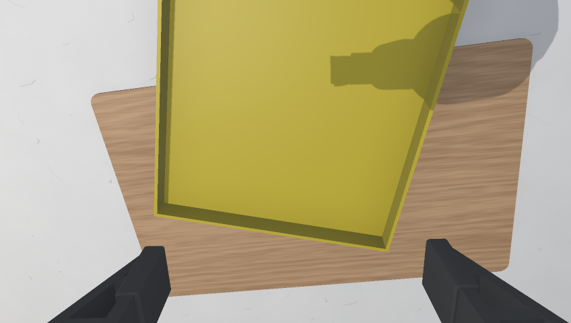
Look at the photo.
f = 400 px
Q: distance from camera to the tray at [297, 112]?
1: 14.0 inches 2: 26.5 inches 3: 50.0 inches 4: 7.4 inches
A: 1
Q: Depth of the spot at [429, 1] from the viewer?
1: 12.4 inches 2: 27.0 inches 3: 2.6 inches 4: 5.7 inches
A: 1
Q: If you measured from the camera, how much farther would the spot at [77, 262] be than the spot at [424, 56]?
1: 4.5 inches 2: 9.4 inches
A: 1
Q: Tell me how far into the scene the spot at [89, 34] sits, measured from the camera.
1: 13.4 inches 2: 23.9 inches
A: 1
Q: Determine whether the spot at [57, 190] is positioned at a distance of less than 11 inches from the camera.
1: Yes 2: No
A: 2
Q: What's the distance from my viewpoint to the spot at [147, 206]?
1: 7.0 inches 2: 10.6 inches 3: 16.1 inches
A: 3
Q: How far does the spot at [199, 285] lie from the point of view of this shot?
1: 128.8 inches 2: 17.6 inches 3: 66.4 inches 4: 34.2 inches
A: 2
